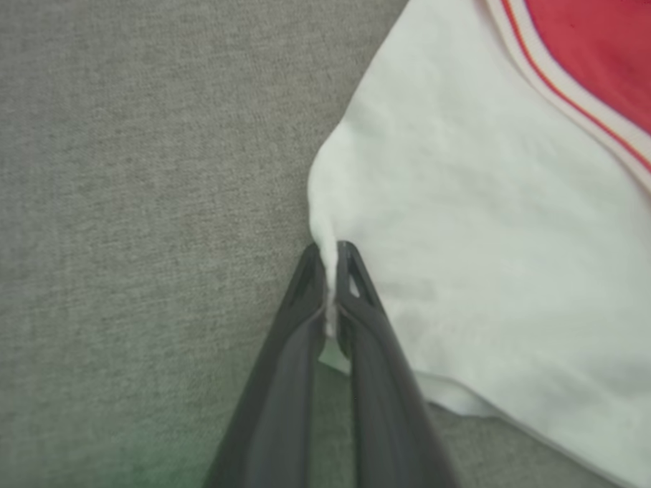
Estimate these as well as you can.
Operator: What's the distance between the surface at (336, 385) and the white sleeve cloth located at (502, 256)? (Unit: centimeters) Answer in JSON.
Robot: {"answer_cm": 5.8}
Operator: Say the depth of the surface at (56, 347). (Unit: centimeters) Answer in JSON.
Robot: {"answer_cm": 8.6}
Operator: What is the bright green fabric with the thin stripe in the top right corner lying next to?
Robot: It's red, not green; it's beside white fabric.
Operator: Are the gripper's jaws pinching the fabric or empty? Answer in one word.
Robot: Pinching
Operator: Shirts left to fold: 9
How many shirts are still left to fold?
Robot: 9 shirts
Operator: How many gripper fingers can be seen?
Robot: There are two gripper fingers in view.
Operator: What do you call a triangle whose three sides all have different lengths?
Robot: A triangle with three sides of different lengths is called a scalene triangle.
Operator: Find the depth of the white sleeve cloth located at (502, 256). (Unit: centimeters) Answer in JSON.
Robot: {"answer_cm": 10.0}
